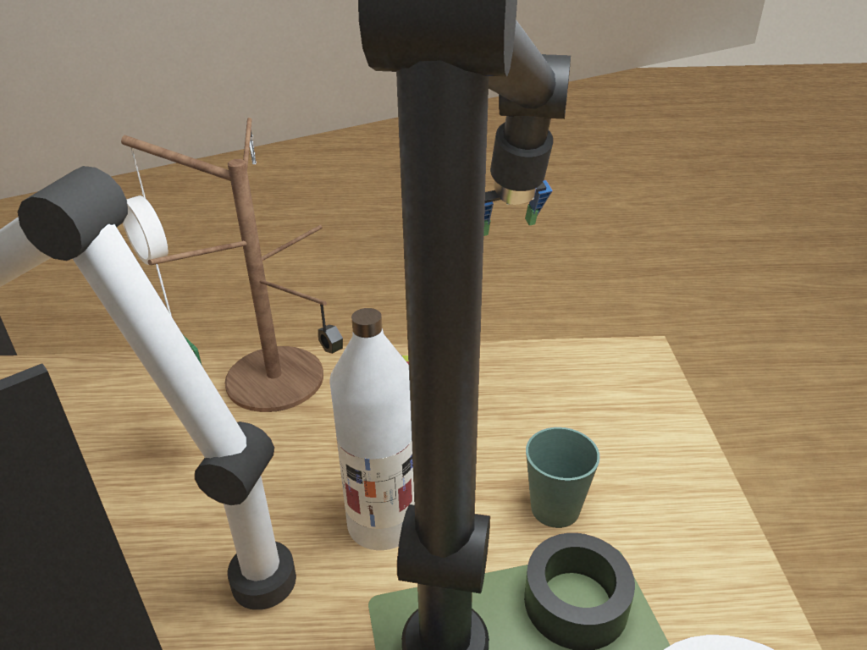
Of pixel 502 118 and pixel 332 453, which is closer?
pixel 332 453

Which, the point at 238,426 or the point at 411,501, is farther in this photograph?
the point at 411,501

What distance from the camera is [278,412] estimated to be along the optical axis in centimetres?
106.7

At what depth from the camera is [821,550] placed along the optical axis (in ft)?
5.45

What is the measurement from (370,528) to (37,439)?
0.53m

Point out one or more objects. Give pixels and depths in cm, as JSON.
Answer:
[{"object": "cup", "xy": [561, 461], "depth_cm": 91.2}]

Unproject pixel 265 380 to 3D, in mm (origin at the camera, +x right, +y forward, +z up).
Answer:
(-257, 1106, -85)

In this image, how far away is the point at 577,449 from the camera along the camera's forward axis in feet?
2.93

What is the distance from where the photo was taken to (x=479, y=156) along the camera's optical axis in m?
0.42

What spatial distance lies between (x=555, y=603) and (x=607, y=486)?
23.3 centimetres

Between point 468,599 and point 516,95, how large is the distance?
1.517ft

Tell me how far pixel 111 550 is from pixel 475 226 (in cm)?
29.1

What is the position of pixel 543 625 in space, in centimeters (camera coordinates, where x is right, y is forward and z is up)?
(11.6, 76.3, -31.7)

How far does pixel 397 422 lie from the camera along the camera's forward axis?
75.9cm

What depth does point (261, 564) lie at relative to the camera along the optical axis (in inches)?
30.66

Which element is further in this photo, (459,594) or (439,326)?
(459,594)

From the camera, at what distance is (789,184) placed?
128.77 inches

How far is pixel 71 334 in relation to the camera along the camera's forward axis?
2.39 meters
